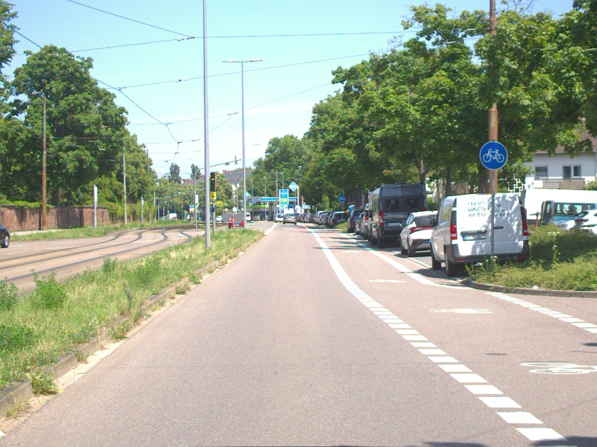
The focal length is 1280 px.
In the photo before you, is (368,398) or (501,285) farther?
(501,285)

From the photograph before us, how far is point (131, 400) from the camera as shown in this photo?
1023 cm

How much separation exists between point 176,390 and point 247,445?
250cm

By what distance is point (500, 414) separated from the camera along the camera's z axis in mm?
9789

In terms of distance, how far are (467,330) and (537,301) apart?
567cm

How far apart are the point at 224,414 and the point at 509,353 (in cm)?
520

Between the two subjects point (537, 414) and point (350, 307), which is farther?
point (350, 307)

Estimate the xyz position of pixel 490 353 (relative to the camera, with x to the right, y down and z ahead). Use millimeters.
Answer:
(2063, 1388, 13727)

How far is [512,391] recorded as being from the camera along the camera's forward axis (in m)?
11.0

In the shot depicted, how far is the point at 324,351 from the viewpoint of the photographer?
1372 centimetres

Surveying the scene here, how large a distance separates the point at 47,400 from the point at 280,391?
197 cm

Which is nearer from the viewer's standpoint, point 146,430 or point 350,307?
point 146,430

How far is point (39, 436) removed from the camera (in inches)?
339

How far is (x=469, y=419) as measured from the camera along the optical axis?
9537 mm

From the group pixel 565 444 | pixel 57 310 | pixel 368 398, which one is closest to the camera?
pixel 565 444

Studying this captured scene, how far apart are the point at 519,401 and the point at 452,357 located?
295 centimetres

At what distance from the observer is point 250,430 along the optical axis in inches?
356

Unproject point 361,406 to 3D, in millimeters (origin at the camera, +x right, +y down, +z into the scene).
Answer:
(496, 1443, 10108)

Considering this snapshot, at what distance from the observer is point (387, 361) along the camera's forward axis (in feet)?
42.8

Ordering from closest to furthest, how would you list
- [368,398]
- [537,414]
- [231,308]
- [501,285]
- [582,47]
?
[537,414] < [368,398] < [231,308] < [501,285] < [582,47]

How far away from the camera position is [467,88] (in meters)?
46.6

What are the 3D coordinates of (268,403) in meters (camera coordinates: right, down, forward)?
(-0.24, 1.42, 10.17)

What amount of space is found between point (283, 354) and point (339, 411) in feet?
12.3
